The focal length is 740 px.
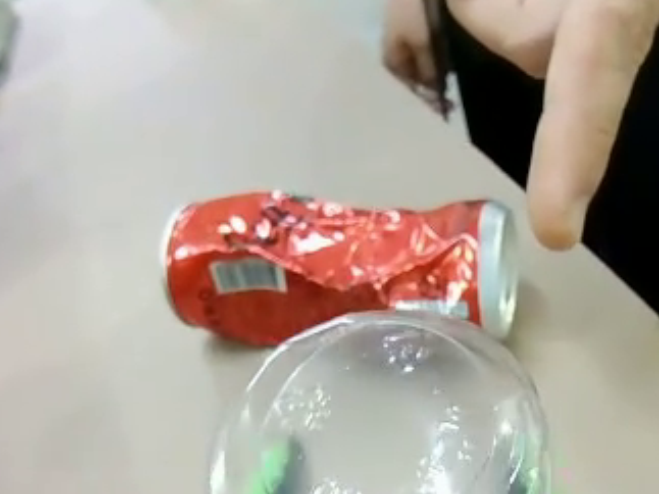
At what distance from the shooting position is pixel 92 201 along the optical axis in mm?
421

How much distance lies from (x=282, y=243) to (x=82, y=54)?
478mm

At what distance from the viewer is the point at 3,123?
0.57 m

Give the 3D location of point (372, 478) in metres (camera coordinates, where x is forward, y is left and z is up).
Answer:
(0.111, -0.006, -0.035)

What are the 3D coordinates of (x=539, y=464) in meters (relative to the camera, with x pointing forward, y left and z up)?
(0.107, -0.032, -0.033)

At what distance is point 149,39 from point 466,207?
0.46 m

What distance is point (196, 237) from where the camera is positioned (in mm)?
271

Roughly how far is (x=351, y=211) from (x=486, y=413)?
16.2cm

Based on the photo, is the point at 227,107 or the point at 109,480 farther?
the point at 227,107

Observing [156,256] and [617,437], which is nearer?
[617,437]

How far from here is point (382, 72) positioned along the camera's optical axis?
0.45 meters

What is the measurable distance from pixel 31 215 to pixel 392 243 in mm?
270

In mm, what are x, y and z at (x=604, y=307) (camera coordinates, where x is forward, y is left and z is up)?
(257, -99, -21)

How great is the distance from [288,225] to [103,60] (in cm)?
42.5

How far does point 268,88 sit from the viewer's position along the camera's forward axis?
1.557ft

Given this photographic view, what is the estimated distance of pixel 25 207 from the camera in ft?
1.44

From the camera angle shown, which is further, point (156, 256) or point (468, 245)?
point (156, 256)

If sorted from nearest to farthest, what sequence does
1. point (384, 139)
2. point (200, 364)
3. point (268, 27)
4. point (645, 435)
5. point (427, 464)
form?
point (427, 464)
point (645, 435)
point (200, 364)
point (384, 139)
point (268, 27)

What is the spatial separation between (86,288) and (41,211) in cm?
10.4

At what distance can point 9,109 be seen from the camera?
0.59 meters

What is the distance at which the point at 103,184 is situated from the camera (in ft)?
1.42

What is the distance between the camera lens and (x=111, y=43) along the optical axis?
64.5cm

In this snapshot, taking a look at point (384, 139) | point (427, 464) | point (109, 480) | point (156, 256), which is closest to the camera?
point (427, 464)
